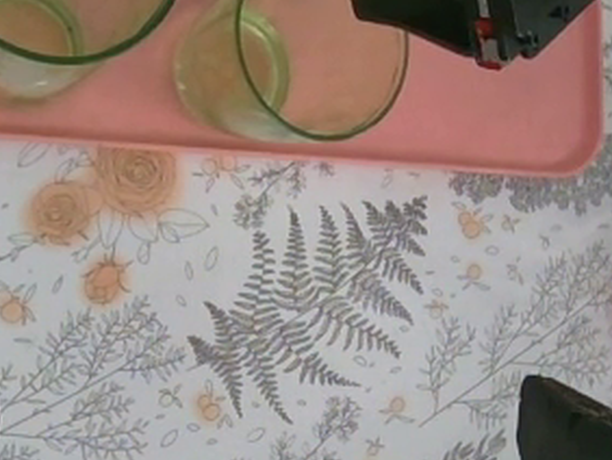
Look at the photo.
Give me the depth of the point at (159, 259). Measure in inches. Tell me briefly.
Approximately 16.4 inches.
Give me the depth of the point at (64, 309). Measure in inches. Tell me briefly.
Approximately 15.5 inches.
Give me the depth of the point at (144, 87). Measure in inches. Tell me briefly.
Approximately 16.4 inches.
Give me the depth of the point at (426, 254). Measure in inches. Tell me briefly.
Approximately 18.9 inches.
Give me the depth of the point at (18, 324). Measure in inches. Tell me briefly.
Approximately 15.1 inches.
